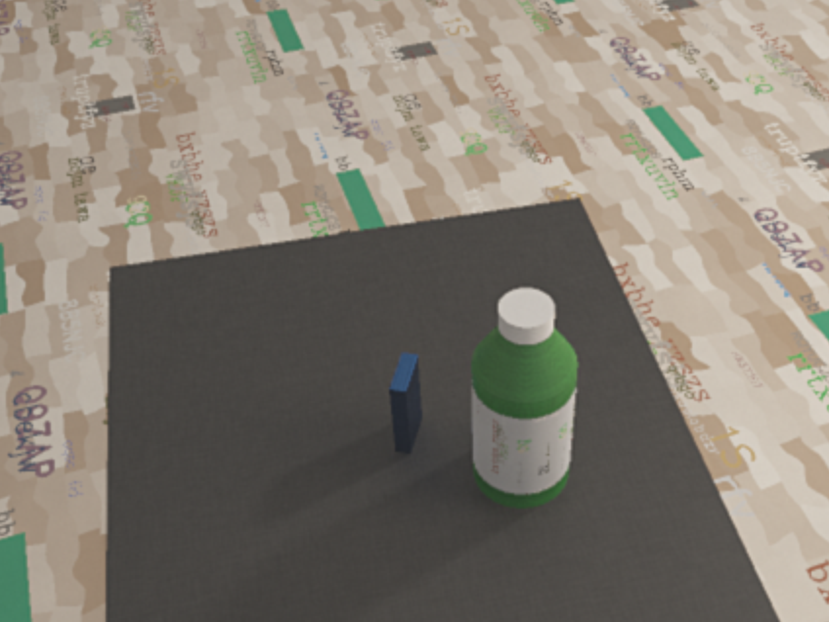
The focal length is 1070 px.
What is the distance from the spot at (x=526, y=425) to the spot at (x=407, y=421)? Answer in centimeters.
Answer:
9.4
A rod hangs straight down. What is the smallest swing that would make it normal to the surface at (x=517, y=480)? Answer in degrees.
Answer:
90
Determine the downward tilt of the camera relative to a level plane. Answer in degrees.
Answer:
44
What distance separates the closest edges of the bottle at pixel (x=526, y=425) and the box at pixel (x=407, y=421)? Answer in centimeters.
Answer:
4.0
